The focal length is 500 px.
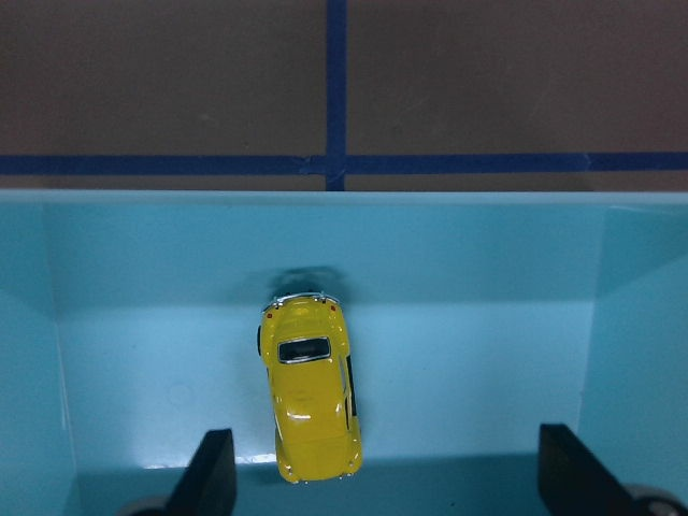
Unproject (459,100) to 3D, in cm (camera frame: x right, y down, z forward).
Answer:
(5.6, -7.9, 25.5)

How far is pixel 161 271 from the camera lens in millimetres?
256

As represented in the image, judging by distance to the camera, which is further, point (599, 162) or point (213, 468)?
point (599, 162)

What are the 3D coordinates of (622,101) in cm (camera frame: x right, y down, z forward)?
(14.3, -8.0, 26.0)

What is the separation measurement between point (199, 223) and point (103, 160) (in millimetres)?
56

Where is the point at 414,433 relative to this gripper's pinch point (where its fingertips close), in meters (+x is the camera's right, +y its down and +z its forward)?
(0.026, 0.044, 0.129)

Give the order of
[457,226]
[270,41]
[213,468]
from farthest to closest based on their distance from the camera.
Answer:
[457,226] → [270,41] → [213,468]

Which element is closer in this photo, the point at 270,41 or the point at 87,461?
the point at 270,41

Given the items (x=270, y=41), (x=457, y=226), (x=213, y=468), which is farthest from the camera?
(x=457, y=226)

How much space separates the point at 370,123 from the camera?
254mm

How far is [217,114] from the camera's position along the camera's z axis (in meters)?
0.249

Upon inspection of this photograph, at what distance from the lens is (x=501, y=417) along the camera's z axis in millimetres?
290

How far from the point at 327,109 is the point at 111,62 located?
10.7 centimetres

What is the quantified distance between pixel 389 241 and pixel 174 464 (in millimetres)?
176

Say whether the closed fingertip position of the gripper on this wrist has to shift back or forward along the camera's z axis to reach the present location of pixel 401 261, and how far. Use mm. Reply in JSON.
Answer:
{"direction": "forward", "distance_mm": 106}

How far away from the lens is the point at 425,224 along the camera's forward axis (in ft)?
0.861

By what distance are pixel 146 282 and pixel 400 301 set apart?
133mm

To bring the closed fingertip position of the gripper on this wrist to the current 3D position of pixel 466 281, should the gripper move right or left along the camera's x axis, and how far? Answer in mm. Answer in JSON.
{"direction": "right", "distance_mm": 52}

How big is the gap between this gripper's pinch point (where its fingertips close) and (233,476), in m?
0.047

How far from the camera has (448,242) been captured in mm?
265

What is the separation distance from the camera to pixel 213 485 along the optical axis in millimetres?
122

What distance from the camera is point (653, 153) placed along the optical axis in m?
0.267

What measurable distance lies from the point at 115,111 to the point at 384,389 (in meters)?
0.203

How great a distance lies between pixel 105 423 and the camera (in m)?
0.275

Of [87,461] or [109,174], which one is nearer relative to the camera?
[109,174]

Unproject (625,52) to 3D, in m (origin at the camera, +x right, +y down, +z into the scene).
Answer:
(0.142, -0.104, 0.255)

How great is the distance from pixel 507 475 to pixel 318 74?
0.254m
